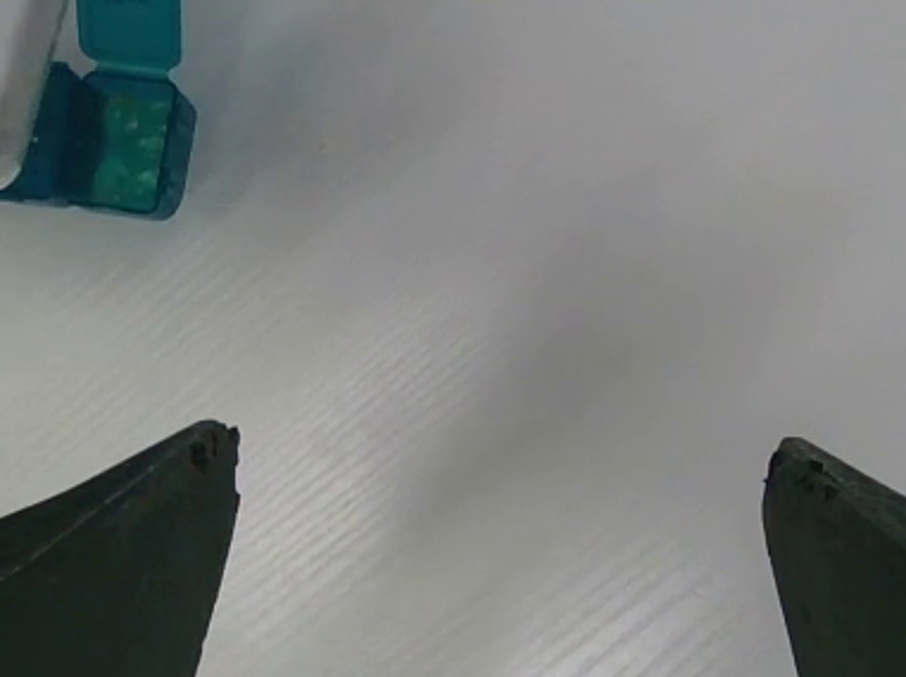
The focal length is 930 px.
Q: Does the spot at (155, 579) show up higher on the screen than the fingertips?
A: no
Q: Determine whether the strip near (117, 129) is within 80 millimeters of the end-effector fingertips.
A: no
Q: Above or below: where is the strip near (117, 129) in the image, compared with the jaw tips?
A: above
